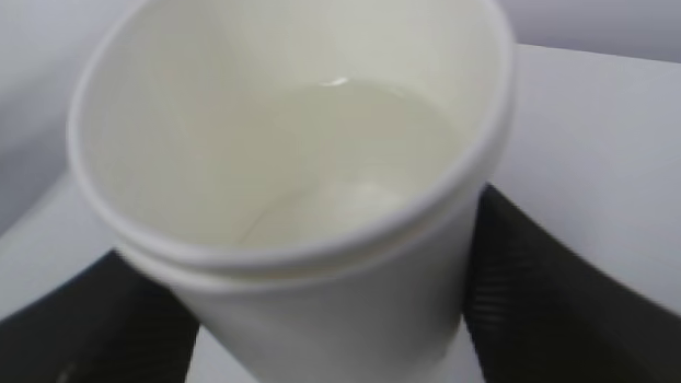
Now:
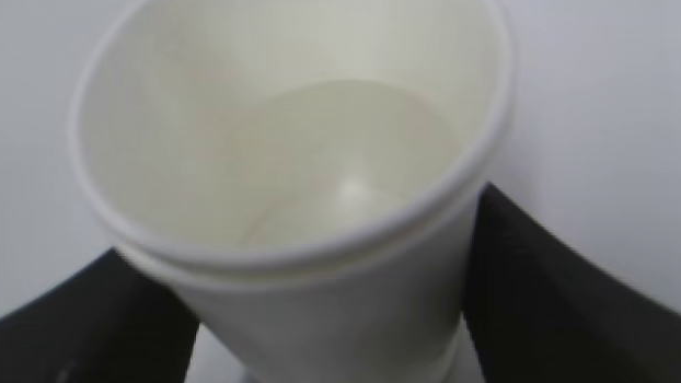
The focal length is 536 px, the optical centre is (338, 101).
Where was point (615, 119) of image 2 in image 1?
out of view
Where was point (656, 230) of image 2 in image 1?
out of view
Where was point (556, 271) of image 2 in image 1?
on the gripper
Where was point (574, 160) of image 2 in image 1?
out of view
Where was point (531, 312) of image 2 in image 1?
on the gripper
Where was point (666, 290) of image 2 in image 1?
out of view
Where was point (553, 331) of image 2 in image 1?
on the gripper
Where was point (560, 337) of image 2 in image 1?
on the gripper
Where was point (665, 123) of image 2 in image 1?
out of view
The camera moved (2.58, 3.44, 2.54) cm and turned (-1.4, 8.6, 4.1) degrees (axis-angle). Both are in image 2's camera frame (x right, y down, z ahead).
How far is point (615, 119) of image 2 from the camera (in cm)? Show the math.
Match in image 1: out of view, so can't triangulate
Estimated depth ≈ 17.7 cm
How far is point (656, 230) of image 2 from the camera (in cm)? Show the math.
Match in image 1: out of view, so can't triangulate
Estimated depth ≈ 14.8 cm
